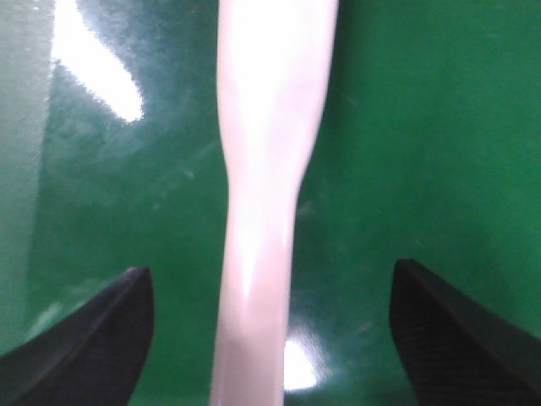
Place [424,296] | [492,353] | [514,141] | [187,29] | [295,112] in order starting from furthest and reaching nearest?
[514,141] > [187,29] > [295,112] > [424,296] > [492,353]

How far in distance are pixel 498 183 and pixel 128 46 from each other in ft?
0.631

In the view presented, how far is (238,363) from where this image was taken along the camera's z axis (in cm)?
14.7

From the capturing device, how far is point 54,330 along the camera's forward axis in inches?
3.21

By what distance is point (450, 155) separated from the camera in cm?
21.2

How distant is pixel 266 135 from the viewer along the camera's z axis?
0.143 metres

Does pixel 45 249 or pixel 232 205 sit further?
pixel 45 249

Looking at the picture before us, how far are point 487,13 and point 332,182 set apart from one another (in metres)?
0.108

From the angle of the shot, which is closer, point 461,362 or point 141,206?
point 461,362

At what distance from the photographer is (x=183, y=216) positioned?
0.207 m

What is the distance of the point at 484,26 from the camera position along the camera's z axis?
7.92 inches

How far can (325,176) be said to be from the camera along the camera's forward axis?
209 millimetres

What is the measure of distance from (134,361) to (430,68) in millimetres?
179

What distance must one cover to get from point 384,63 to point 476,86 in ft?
0.156

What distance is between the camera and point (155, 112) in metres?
0.196

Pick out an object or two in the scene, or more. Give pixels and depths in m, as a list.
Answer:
- broom [262,211]: 0.146 m

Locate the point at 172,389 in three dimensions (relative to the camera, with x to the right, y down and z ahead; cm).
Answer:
(-5.3, 10.7, 22.5)

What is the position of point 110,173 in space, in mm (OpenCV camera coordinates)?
(-77, -7, 200)
